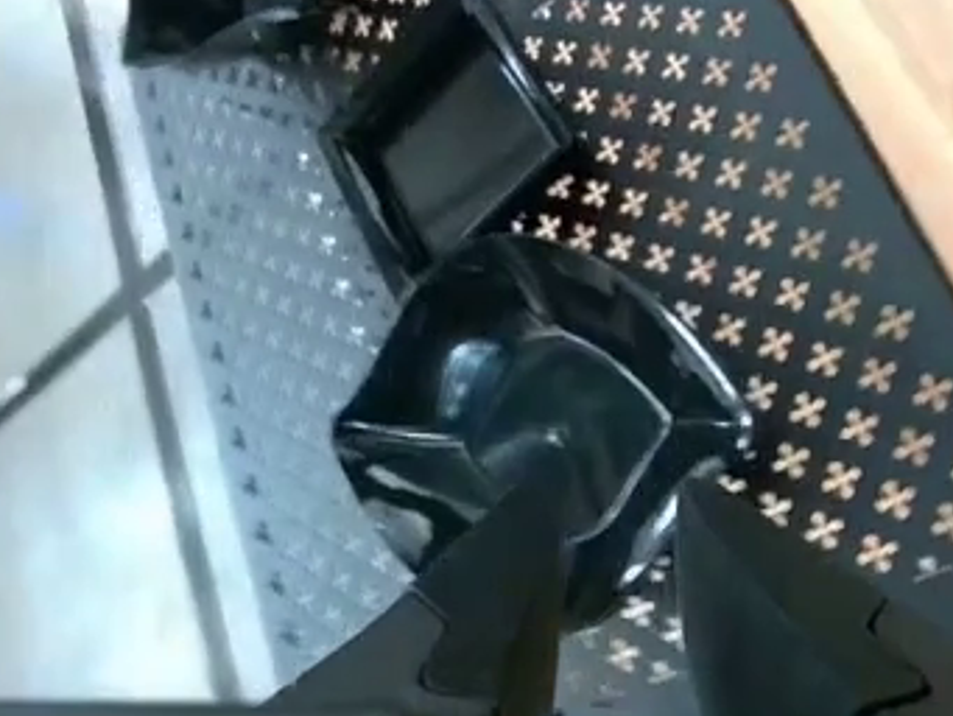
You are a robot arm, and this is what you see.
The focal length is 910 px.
**Question:** How far is the square plate at x=454, y=132 from where the picture was taken?
[A] 0.43 m
[B] 0.24 m
**Answer:** B

**Question:** How far are the fingers' ends from the lobed plate at x=515, y=404?
[A] 0.06 m
[B] 0.10 m
**Answer:** B

**Question:** Is the square plate at x=454, y=132 positioned to the left or right of the gripper in this frame?
[A] left
[B] right
**Answer:** A

